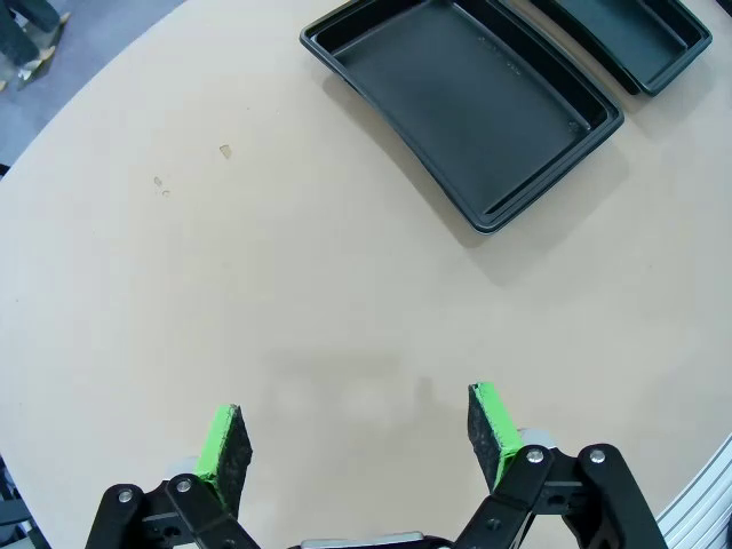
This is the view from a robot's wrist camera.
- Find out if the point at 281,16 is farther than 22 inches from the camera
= nope
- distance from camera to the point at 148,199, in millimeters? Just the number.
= 277
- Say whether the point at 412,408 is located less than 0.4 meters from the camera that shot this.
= yep
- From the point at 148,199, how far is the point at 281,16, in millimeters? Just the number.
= 186
